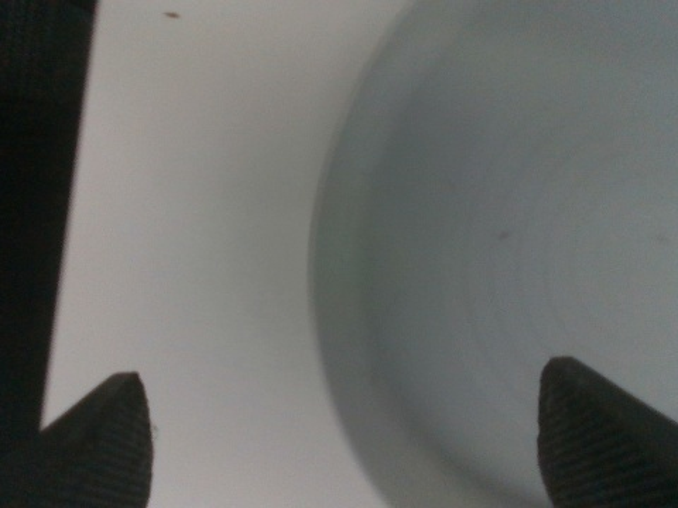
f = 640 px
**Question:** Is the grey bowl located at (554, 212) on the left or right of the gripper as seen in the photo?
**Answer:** Right.

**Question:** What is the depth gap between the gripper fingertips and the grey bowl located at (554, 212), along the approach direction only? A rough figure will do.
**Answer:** Around 67 mm.

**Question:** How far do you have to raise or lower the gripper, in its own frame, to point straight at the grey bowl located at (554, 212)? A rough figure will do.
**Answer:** Up by 20 mm.

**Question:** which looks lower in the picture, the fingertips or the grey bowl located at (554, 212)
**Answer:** The fingertips.

